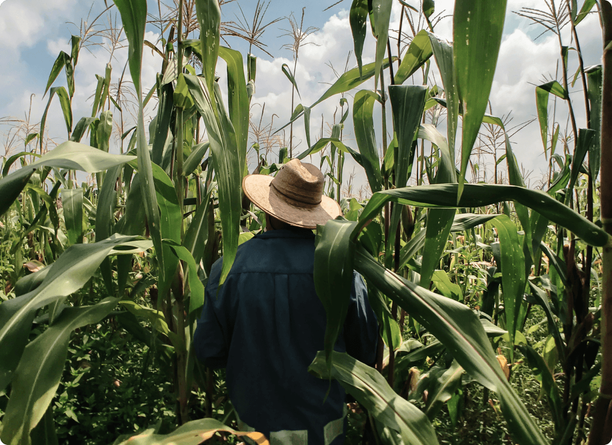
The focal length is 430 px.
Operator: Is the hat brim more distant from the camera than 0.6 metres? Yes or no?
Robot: Yes
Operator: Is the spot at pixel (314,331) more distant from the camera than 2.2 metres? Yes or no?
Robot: No
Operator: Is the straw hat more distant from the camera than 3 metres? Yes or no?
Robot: No
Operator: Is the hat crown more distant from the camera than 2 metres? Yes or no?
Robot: No
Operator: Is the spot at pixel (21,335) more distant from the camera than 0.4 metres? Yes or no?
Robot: Yes
